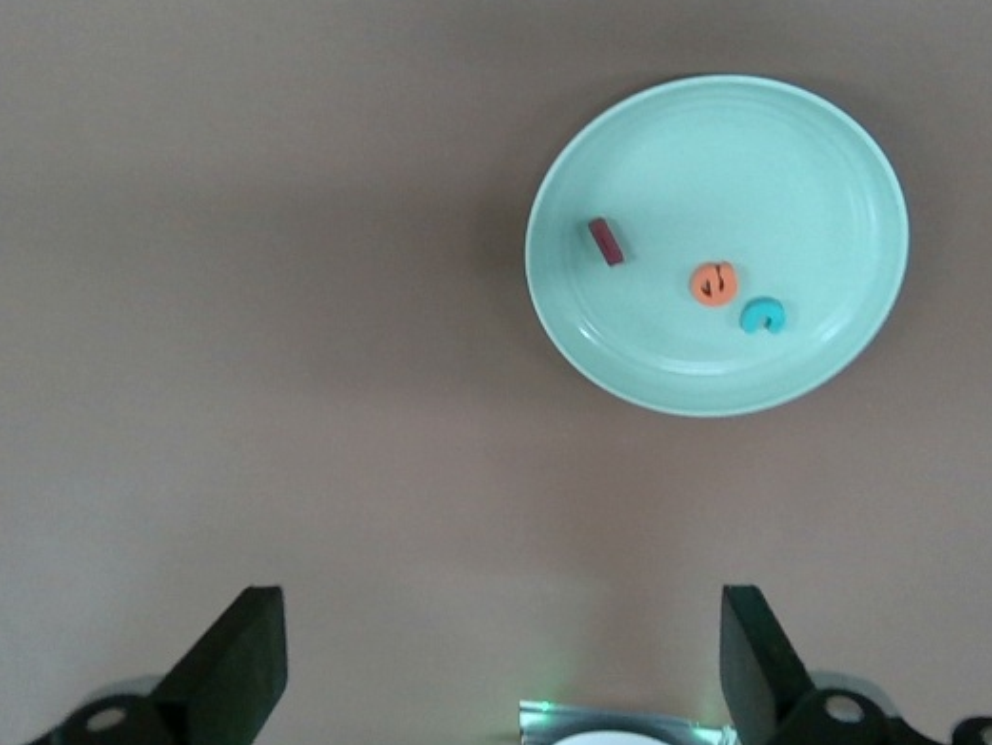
- The green plate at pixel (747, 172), left of the hand or right of it?
- Right
- Ignoring left-right and up-down, how far ahead of the fingers along the gripper's pointing direction is the green plate? (in centimeters)
- 22.7 cm
- wrist view, how much up or down to line the jaws with the green plate? (in centimeters)
- Up: 12.0 cm
